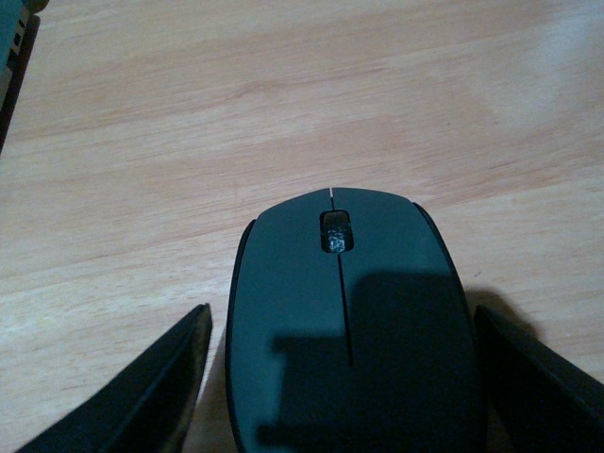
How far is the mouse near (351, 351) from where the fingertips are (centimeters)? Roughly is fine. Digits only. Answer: 2
